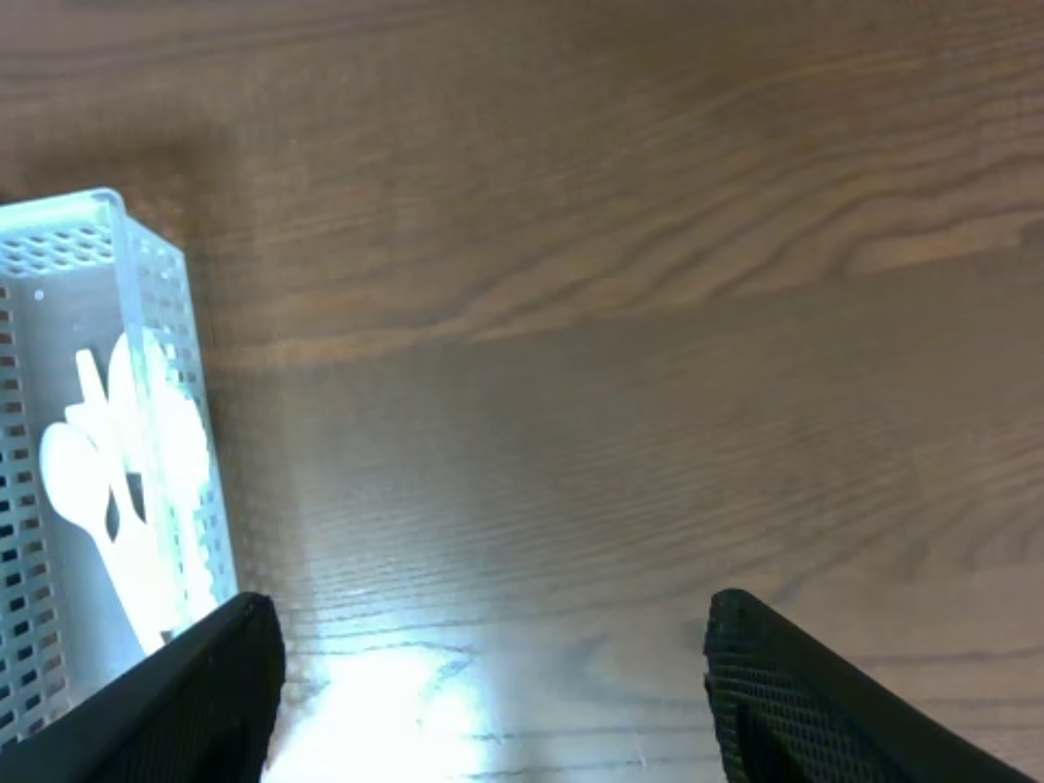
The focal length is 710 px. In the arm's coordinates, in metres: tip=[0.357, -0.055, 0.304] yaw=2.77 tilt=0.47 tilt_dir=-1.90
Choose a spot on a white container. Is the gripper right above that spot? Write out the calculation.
White container: at (16, 286)
Spot straight below the gripper: (494, 469)
Error right in the image ≈ -0.280 m
Error up in the image ≈ 0.104 m
Image right, in the arm's axes = (cos(yaw), sin(yaw)) = (cos(2.77), sin(2.77)) = (-0.932, 0.363)
Image up, in the arm's axes = (-sin(yaw), cos(yaw)) = (-0.363, -0.932)
Move = error right × image right + error up × image up = -0.280 × (-0.932, 0.363) + 0.104 × (-0.363, -0.932) = (0.223, -0.199) m
Target = tip + move = (0.357, -0.055) + (0.223, -0.199) = (0.580, -0.254) m
Length of the move = √(0.223² + (-0.199)²) = 0.299 m
Lined up (within 0.02 m)? 0.299 ≥ 0.02, so no
